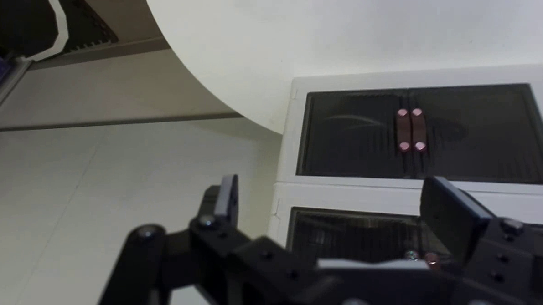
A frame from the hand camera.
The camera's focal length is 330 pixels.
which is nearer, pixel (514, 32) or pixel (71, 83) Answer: pixel (514, 32)
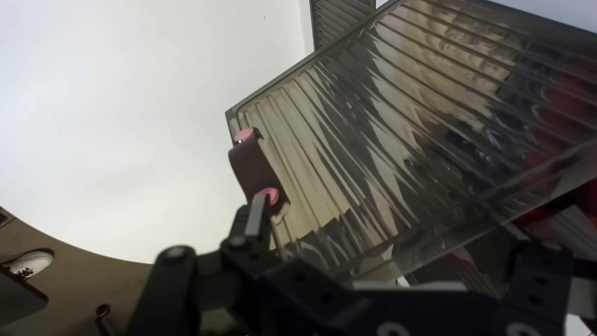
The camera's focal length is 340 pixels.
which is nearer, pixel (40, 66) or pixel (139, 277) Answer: pixel (40, 66)
